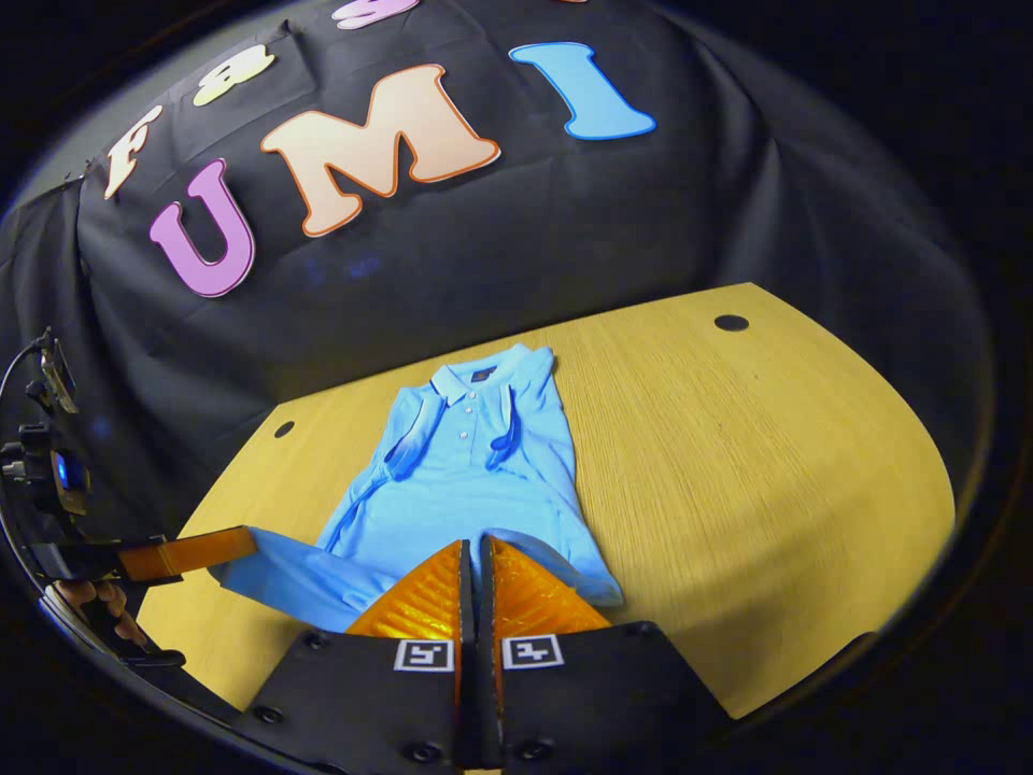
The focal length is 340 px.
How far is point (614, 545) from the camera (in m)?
0.225
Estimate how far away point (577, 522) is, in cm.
24.3
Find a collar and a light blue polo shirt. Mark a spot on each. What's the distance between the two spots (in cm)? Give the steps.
Collar: at (446, 380), depth ≈ 51.9 cm
Light blue polo shirt: at (465, 477), depth ≈ 33.9 cm
Offset in the image plane ≈ 12.5 cm
Depth offset = 51.9 − 33.9 = 18.0 cm
Straight-line distance = √(offset in the image plane² + depth offset²) = √(12.5² + 18.0²) = 21.9 cm
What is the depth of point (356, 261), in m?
0.517
